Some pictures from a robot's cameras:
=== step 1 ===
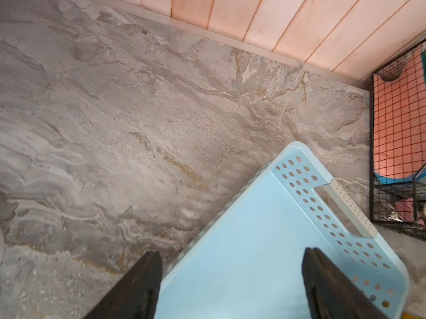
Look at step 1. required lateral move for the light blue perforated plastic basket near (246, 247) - Right
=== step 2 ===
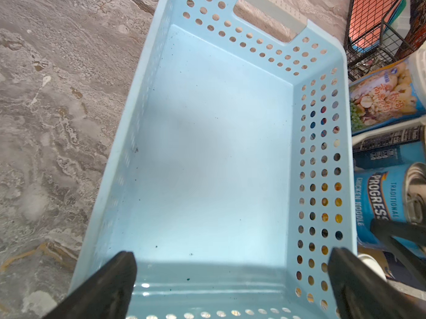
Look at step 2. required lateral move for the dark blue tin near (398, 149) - Right
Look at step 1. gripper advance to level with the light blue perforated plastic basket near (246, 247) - 11.9 cm
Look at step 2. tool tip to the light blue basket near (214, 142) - 14.4 cm
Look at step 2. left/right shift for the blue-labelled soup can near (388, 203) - Right by 14.2 cm
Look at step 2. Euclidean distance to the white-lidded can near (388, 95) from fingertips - 22.5 cm
